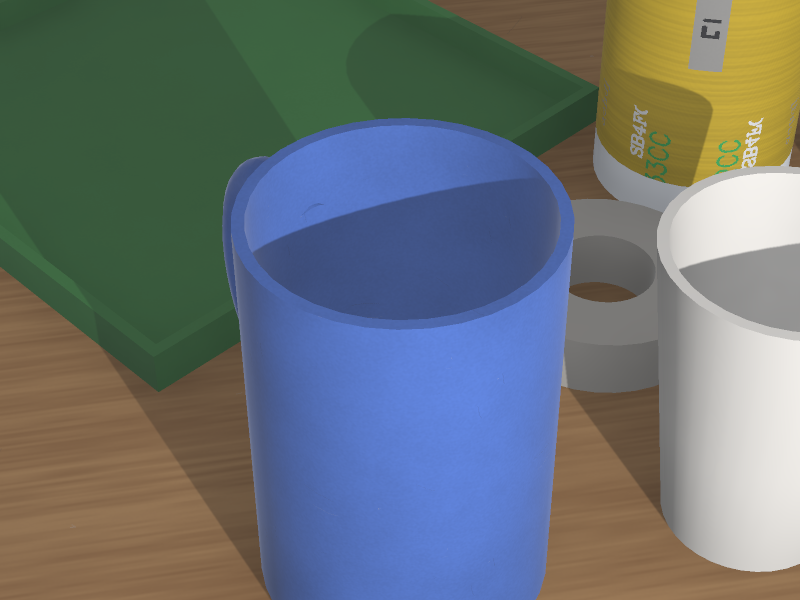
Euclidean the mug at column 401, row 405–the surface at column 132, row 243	0.209m
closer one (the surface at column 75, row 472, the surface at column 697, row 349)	the surface at column 697, row 349
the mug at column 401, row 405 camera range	0.346m
